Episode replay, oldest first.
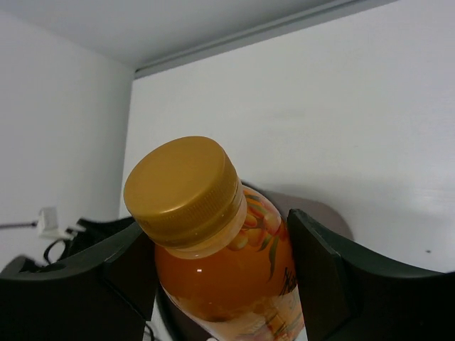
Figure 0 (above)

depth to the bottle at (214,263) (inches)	4
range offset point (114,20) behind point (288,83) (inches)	6
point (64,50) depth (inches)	32
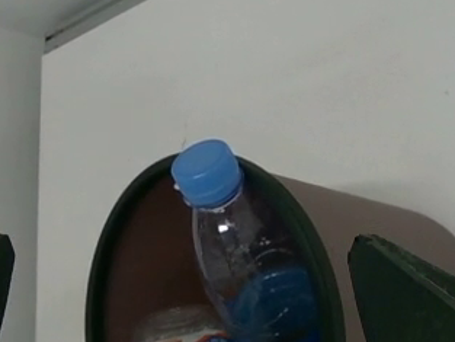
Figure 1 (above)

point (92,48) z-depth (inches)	34
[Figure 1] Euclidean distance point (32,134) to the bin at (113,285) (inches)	28
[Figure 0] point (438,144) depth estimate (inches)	15
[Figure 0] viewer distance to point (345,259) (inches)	3
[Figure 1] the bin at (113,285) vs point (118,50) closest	bin at (113,285)
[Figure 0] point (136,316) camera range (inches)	4
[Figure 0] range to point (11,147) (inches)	28
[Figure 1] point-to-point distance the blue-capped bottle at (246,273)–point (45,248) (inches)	26
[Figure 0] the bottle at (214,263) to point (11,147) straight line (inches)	33
